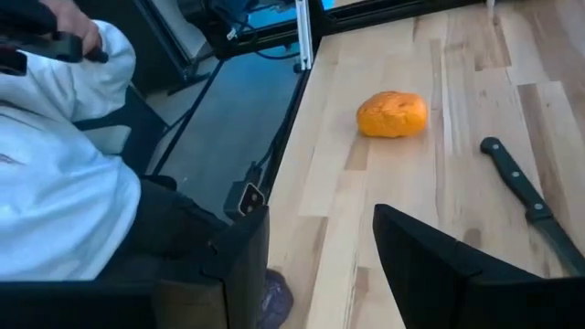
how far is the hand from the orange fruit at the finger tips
296mm
